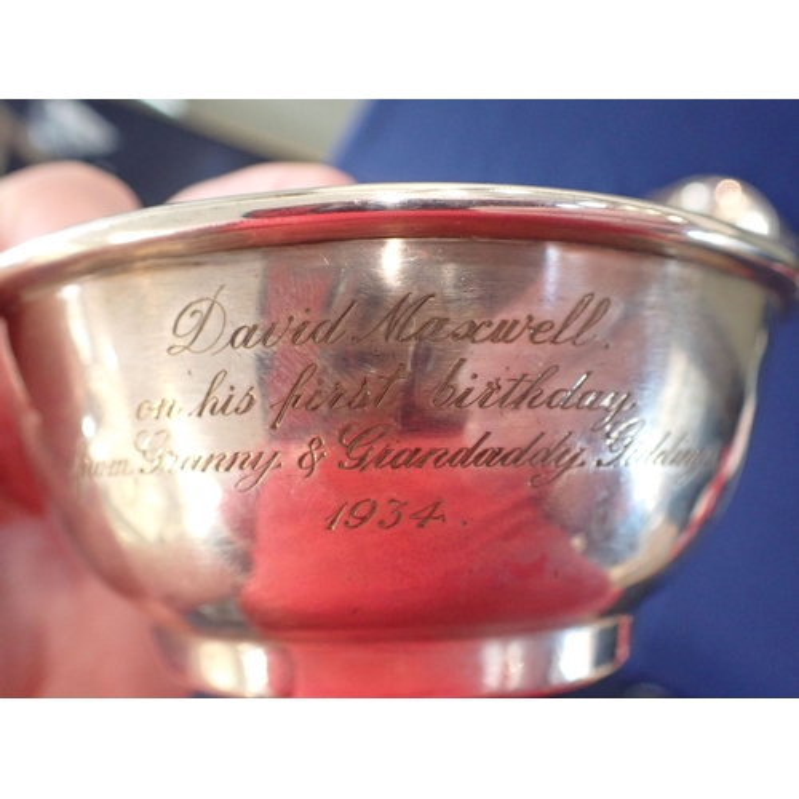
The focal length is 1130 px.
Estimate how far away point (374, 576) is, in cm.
10.8
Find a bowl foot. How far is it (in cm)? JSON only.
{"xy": [400, 663], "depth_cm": 11.4}
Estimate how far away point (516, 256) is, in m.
0.104
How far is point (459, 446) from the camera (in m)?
0.106
